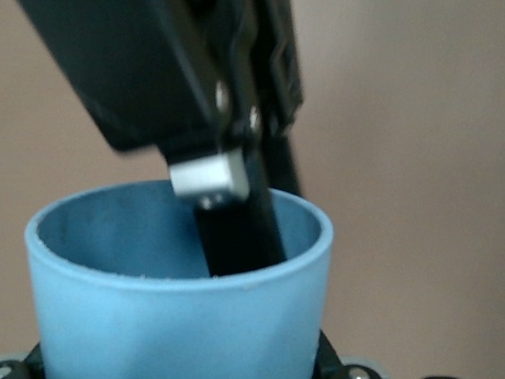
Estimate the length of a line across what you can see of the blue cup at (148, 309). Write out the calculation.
Physical size ≈ 6.9 cm
Opposite edges: (36, 309), (322, 309)
Size in pixels = 322 - 36 = 286 px
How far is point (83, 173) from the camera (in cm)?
58.2
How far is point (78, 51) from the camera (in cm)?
9.7
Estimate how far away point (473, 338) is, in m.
0.496
